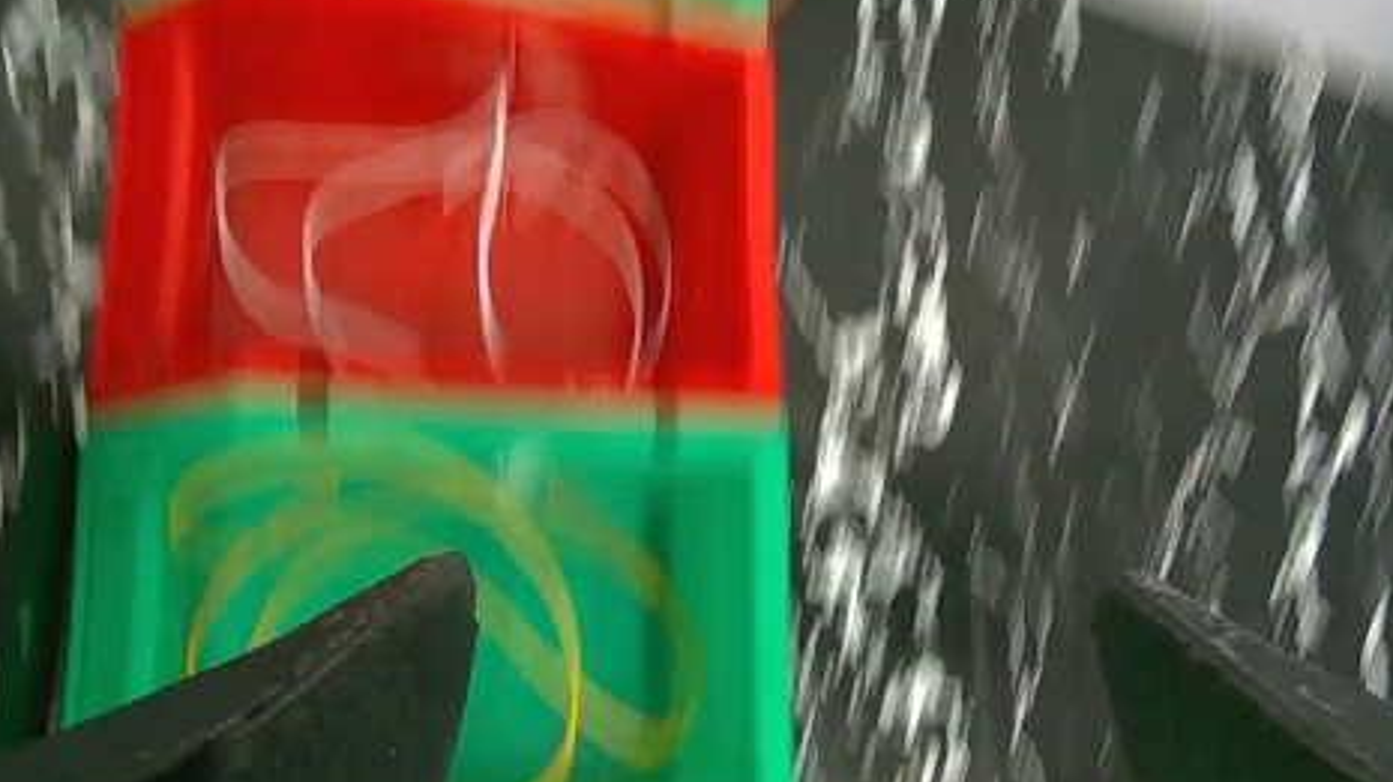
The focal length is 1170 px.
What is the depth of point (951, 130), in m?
0.478
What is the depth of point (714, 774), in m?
0.338
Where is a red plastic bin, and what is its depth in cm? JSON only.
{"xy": [420, 214], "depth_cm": 38.0}
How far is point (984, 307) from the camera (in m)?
0.466
